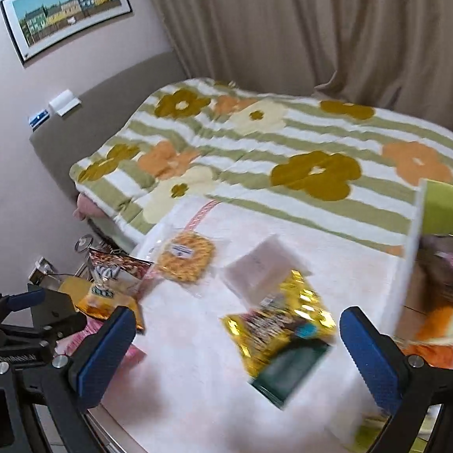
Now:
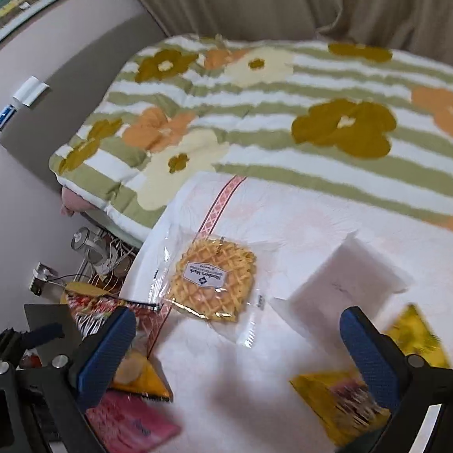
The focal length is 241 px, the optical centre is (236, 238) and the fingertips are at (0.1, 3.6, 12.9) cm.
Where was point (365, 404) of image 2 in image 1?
[262, 327]
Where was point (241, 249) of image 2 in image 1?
[206, 240]
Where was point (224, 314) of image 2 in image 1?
[188, 273]
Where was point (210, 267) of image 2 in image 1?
[185, 247]
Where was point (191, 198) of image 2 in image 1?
[182, 210]
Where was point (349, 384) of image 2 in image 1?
[252, 313]
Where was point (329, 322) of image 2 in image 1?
[250, 284]
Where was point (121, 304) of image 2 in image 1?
[126, 261]
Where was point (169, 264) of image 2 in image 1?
[161, 245]
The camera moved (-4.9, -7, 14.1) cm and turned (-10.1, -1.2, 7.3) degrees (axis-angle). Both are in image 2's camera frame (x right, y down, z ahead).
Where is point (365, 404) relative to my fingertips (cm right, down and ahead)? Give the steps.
In image 1: (262, 327)
Lens distortion: too large to triangulate
Estimated depth ≈ 12.2 cm
Right of the camera ≈ 9.2 cm
Down from the camera ≈ 11.7 cm
Offset = (right, down, depth) − fingertips = (9.2, 11.7, 12.2) − (0.1, 3.6, 12.9) = (9.1, 8.1, -0.7) cm
Between the fingers? no
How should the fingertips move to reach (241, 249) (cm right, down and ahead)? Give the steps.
In image 1: (206, 240)
Lens distortion: small
Corrected for the turn = (206, 240) rotated by (10.1, 1.2, -7.3) degrees = (209, 201)
Disparity in y = 201 − 249 = -48 px
Pixels from centre = 201 − 238 = -37 px
Depth = (focal length × move down − pixels from centre × move ahead) / disparity = (241 × (-7) − (-37) × 14.1) / (-48) = (-1687 − (-521.7)) / (-48) = -1165.3 / (-48) = 24.3 cm
Right of the camera = (x − centre x) × depth / focal length = (241 − 236) × 24.3 / 241 = 0.5 cm
Down from the camera = (y − centre y) × depth / focal length = (249 − 238) × 24.3 / 241 = 1.1 cm
Offset = (right, down, depth) − fingertips = (0.5, 1.1, 24.3) − (0.1, 3.6, 12.9) = (0.4, -2.5, 11.4) cm
Between the fingers? no
